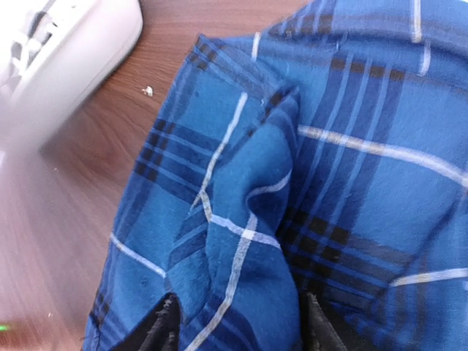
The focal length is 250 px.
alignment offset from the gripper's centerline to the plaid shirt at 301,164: 3 cm right and 5 cm up
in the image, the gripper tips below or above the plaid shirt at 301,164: below
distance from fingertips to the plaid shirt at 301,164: 7 cm
